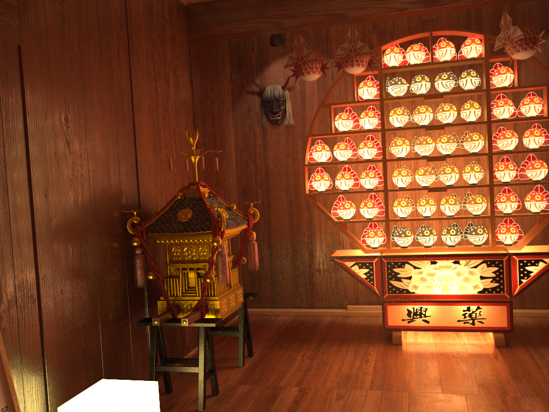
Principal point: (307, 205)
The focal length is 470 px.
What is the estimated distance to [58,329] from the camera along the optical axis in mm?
2117

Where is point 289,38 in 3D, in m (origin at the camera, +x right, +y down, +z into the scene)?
(-0.16, -1.48, 4.20)

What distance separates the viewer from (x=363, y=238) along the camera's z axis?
3.64 metres

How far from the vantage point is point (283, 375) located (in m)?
2.88

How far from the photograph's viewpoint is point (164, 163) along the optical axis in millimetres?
3105

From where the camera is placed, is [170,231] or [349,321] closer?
[170,231]

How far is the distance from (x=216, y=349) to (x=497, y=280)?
6.65 ft

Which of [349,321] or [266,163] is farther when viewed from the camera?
[266,163]

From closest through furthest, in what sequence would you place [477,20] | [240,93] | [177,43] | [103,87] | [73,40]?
[73,40] < [103,87] < [177,43] < [477,20] < [240,93]

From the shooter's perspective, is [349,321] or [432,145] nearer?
[432,145]

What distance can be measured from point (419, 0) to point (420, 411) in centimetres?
254

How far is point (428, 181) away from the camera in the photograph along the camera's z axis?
3.41 m

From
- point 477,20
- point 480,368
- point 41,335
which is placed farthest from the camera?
point 477,20

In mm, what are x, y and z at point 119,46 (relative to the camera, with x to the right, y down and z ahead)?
(-1062, -896, 2672)

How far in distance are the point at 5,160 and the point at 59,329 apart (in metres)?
0.78

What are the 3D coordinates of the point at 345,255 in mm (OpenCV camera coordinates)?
(297, 394, 3769)

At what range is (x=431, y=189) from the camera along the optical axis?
134 inches

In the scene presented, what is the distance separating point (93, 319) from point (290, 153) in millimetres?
2346

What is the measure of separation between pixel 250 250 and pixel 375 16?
181cm

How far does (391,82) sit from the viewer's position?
11.3 ft

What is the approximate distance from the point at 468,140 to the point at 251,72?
2.04 m

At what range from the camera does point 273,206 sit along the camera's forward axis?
14.2 ft

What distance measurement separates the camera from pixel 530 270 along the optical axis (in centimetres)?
317
